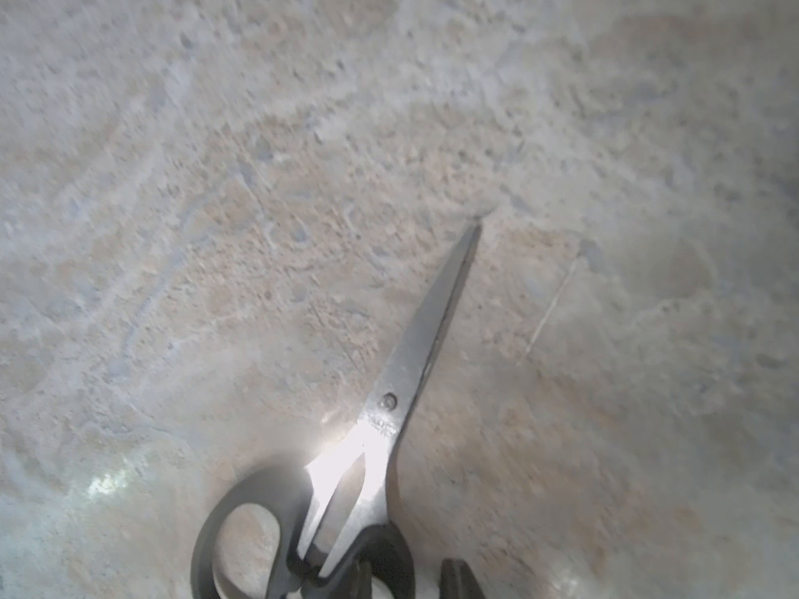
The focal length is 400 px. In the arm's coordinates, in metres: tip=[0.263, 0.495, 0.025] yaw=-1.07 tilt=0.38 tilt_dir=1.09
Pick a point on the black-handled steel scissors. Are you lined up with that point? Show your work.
Black-handled steel scissors: at (294, 491)
Spot straight below the gripper: (411, 570)
Offset right in the picture ≈ -0.028 m
Offset up in the picture ≈ 0.017 m
Picture right, in the arm's axes = (cos(yaw), sin(yaw)) = (cos(-1.07), sin(-1.07)) = (0.480, -0.877)
Picture up, in the arm's axes = (-sin(yaw), cos(yaw)) = (0.877, 0.480)
Move = offset right * picture right + offset up * picture up = -0.028 * (0.480, -0.877) + 0.017 * (0.877, 0.480) = (0.001, 0.033) m
Target = tip + move = (0.263, 0.495) + (0.001, 0.033) = (0.264, 0.528) m
Distance to move = sqrt(0.001^2 + 0.033^2) = 0.033 m
Lined up (within 0.02 m)? 0.033 >= 0.02, so no
